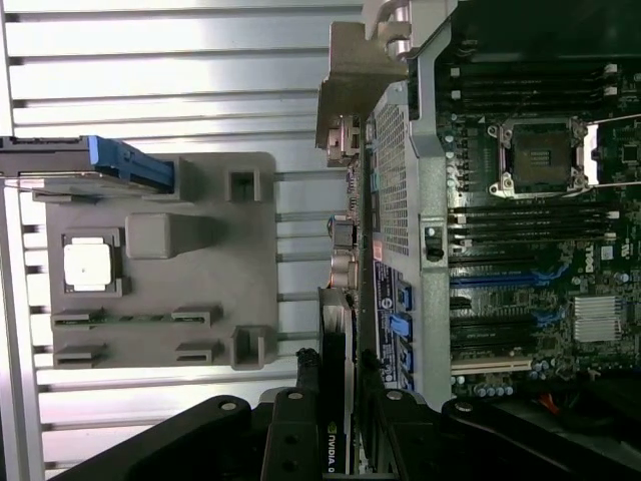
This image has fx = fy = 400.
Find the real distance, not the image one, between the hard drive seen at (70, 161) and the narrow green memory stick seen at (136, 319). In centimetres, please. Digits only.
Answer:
18.6
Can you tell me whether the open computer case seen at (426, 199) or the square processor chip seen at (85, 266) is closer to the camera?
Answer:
open computer case
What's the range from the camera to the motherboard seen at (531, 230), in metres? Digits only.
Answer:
0.379
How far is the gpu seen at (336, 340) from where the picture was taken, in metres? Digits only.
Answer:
0.141
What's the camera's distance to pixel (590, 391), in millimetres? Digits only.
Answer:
353
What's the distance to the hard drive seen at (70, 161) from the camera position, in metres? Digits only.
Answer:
0.227
